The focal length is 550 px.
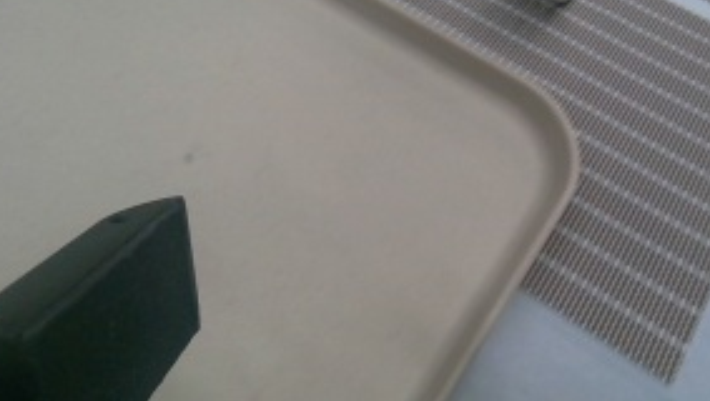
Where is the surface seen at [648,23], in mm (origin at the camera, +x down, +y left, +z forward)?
(-74, -123, 214)

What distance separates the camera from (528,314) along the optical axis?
16.1 centimetres

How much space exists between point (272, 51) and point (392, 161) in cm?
6.4

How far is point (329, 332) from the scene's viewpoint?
6.22 inches

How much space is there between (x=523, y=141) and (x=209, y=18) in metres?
0.126

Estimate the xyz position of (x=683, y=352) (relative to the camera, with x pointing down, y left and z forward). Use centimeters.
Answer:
(4.6, -9.9, 15.5)

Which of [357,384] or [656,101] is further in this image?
[656,101]

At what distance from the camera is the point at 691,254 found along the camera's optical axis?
0.552ft

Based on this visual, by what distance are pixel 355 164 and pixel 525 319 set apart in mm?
73

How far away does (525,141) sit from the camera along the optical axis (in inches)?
7.22

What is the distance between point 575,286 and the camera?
6.46 inches

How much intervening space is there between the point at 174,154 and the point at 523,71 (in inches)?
5.08

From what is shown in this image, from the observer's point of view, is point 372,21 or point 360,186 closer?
point 360,186

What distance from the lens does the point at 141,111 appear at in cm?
19.3

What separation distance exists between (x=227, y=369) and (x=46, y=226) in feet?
0.236

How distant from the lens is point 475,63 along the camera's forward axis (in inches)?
7.51

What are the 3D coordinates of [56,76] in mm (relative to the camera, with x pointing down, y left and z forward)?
(-43, 103, 199)

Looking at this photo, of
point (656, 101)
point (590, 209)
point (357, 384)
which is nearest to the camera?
point (357, 384)

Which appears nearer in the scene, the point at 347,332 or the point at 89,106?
the point at 347,332

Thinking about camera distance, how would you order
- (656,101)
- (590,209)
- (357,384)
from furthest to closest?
(656,101), (590,209), (357,384)

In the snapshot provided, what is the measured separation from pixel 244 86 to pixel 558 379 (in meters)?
0.141

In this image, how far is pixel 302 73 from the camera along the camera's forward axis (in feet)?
0.651

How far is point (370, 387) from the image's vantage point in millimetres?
151
